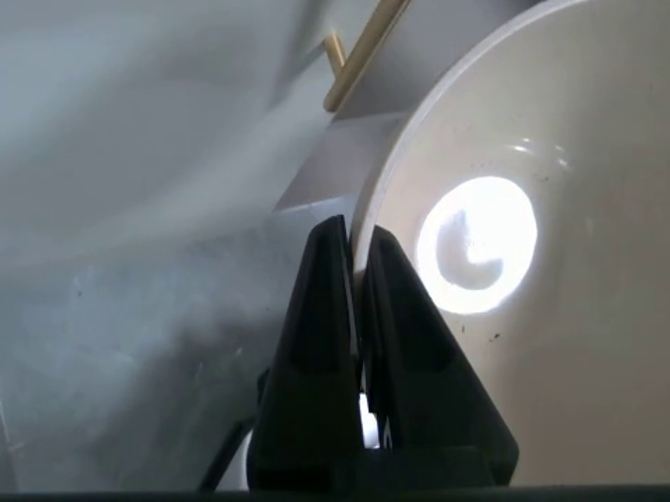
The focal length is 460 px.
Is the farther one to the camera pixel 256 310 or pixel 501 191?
pixel 256 310

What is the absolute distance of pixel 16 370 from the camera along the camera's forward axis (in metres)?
0.633

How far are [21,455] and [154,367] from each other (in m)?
0.212

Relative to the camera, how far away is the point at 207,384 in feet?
2.397

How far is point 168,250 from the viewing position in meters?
0.728

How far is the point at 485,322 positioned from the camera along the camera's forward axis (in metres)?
0.180

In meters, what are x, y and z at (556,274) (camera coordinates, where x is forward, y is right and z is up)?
(0.180, 0.086, -0.009)

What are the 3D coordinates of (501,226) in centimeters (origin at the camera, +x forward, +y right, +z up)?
(17.8, 6.4, 0.9)

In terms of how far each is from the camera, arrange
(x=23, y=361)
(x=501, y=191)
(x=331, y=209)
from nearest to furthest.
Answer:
(x=501, y=191) → (x=23, y=361) → (x=331, y=209)

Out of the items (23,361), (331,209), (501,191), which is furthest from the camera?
(331,209)

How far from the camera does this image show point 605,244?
17.5cm

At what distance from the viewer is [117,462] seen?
67.2 cm

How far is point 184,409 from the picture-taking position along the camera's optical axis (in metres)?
0.714

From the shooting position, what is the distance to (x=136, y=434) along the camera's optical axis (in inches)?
26.96

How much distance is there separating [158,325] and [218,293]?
107mm

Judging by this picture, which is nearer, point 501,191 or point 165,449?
point 501,191

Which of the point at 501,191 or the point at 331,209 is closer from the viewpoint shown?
the point at 501,191

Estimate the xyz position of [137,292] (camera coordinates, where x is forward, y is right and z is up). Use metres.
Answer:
(0.705, -0.312, -0.065)

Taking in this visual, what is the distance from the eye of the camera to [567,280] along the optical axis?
0.589 ft

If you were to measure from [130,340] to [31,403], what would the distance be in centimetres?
15.7

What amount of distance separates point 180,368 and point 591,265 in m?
0.667

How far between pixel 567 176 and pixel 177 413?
69.5cm

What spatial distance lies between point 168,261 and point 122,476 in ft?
1.100
